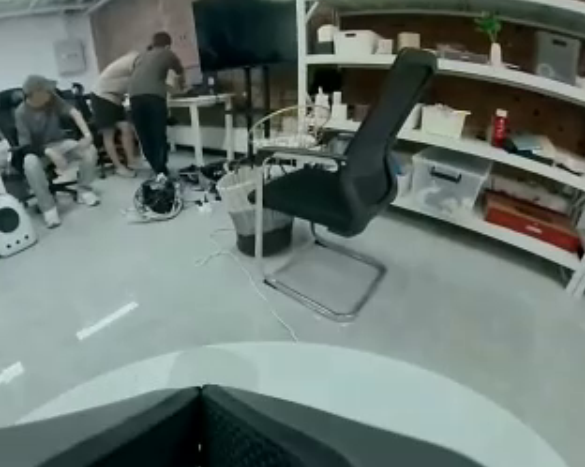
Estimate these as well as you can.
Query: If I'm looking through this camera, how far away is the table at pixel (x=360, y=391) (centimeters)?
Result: roughly 25 cm
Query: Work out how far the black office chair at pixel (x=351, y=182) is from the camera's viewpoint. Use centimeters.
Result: roughly 110 cm
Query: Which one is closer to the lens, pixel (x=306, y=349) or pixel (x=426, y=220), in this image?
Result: pixel (x=306, y=349)
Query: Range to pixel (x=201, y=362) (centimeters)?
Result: roughly 26 cm
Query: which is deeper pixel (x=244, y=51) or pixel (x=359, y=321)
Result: pixel (x=244, y=51)
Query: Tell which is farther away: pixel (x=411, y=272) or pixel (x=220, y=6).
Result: pixel (x=220, y=6)
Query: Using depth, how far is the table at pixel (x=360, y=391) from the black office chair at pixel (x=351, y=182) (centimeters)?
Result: roughly 93 cm
